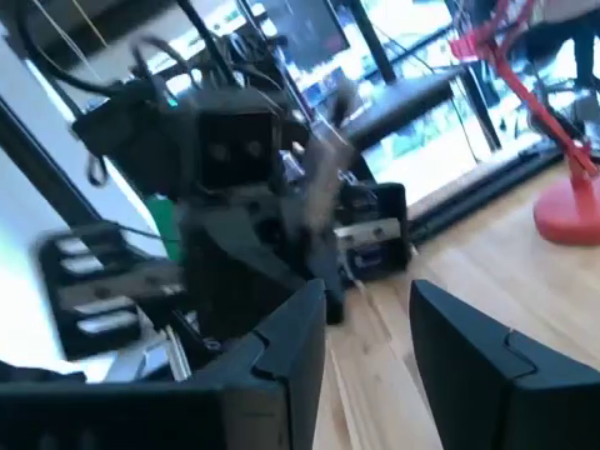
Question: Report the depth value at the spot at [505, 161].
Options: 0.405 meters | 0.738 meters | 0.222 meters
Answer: 0.738 meters

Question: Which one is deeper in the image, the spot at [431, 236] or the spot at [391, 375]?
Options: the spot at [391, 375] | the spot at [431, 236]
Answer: the spot at [431, 236]

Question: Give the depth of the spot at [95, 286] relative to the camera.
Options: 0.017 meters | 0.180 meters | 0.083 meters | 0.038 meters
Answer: 0.180 meters

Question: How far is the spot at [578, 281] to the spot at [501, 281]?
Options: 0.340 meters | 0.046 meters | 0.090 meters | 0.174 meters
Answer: 0.090 meters

